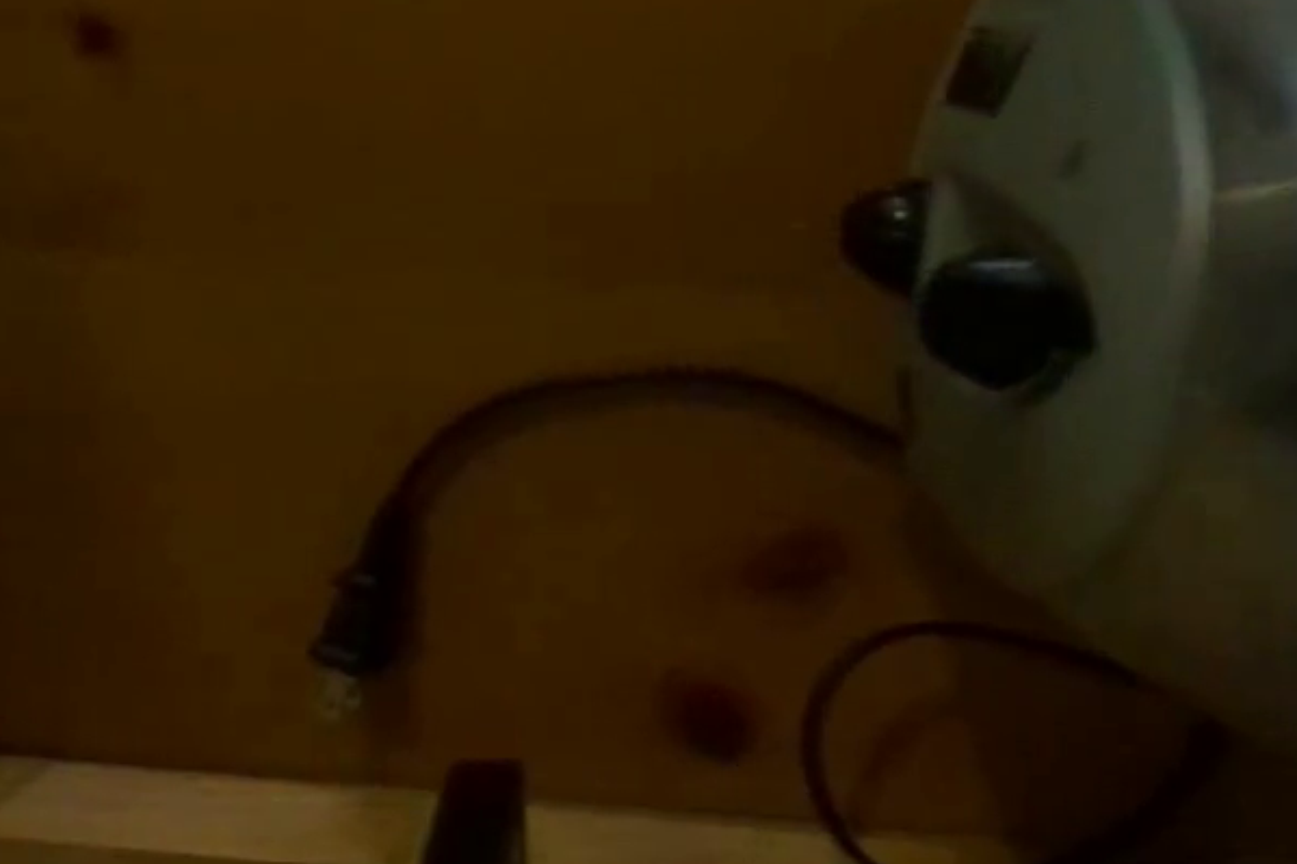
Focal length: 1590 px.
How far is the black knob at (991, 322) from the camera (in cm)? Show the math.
Physical size: about 2.5 cm
Endpoints: (923, 345), (1079, 293)
Size in the image = sqrt((1079 - 923)^2 + (345 - 293)^2) = 164 px
Depth = focal length * physical size / size in the image = 1590 * 2.5 / 164 = 24.2 cm
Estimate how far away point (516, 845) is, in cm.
14.5
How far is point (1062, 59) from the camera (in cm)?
26.4
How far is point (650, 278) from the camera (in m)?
0.408
